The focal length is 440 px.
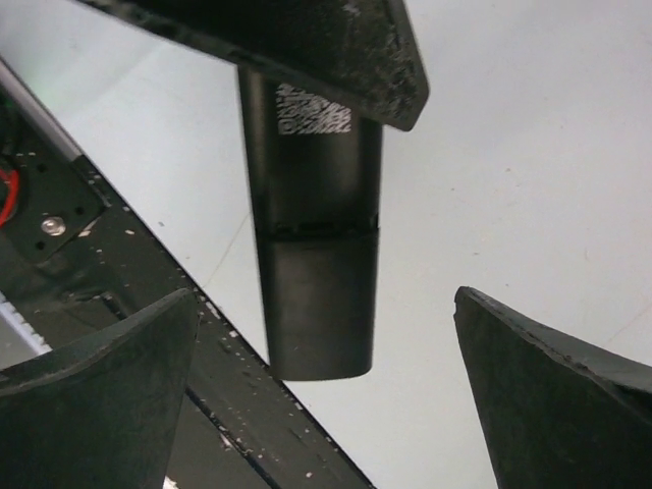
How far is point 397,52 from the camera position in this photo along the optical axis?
0.106 meters

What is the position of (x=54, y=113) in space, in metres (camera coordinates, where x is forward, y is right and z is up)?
(0.321, -0.200, 0.096)

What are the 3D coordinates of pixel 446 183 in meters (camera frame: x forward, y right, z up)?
(0.327, 0.090, 0.045)

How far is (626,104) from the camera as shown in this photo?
0.321 meters

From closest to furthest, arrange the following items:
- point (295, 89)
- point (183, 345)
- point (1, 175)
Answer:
point (295, 89)
point (183, 345)
point (1, 175)

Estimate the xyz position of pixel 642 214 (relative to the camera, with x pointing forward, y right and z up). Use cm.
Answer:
(32.9, 24.1, 2.3)

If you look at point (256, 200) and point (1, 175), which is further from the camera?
point (1, 175)

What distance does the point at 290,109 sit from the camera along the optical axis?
0.372 feet

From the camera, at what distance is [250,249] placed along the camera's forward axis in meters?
0.332

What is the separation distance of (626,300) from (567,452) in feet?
1.045

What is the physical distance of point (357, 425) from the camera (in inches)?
13.66

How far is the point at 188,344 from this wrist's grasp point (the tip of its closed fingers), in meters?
0.047

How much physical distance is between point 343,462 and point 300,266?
10.79 inches

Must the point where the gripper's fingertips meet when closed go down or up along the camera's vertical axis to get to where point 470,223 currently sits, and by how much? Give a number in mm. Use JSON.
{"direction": "up", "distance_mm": 33}

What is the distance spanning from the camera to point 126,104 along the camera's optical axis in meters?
0.320

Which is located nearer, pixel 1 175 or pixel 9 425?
pixel 9 425

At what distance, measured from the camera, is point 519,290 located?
0.335 meters

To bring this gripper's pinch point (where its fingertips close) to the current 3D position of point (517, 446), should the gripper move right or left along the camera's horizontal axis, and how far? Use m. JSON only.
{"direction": "right", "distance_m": 0.044}

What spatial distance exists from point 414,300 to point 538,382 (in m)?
0.248

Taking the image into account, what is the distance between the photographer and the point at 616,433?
0.066m

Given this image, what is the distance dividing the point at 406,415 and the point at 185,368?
0.255 metres

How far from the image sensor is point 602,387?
6.9cm

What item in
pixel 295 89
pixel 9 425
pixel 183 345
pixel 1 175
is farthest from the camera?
pixel 1 175

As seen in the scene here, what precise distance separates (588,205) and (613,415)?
30.9cm

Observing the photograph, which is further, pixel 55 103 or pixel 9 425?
pixel 55 103

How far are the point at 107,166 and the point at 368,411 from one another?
27.4 cm

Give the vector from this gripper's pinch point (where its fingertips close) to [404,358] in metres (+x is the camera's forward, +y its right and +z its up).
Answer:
(0.192, 0.062, -0.071)
